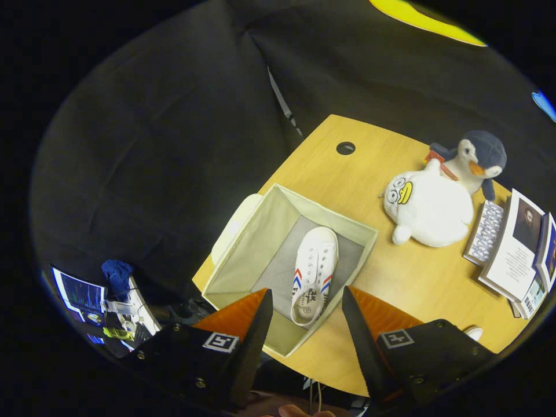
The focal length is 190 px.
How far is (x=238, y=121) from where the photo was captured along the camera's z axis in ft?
2.506

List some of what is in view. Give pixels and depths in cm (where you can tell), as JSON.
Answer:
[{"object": "open storage box", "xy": [240, 243], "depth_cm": 32.4}, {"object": "plush penguin", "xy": [477, 156]}, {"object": "white plush duck", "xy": [427, 209], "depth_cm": 25.9}, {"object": "wooden table", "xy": [335, 174], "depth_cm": 50.0}]

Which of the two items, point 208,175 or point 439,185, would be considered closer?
point 439,185

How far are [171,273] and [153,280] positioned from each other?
0.139 metres

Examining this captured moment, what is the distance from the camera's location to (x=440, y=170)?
0.265 m

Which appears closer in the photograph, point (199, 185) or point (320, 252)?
point (320, 252)

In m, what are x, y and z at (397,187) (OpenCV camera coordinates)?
(0.239, -0.051, 0.329)

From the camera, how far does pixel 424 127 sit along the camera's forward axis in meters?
0.403

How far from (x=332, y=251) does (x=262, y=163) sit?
0.788 metres

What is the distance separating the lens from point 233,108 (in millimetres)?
702

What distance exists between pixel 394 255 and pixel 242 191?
2.778ft

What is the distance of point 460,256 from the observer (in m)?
0.261

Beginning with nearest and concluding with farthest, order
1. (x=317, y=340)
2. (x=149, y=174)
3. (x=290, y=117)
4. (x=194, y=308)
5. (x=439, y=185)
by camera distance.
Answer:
(x=439, y=185)
(x=317, y=340)
(x=149, y=174)
(x=194, y=308)
(x=290, y=117)

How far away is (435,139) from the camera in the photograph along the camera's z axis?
39.5 centimetres

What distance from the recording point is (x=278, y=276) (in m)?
0.414

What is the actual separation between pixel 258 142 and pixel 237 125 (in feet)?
0.536

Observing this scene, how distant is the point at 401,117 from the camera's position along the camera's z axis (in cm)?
44.5

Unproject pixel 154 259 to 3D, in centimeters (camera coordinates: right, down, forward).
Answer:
(-69.2, 30.3, 84.6)
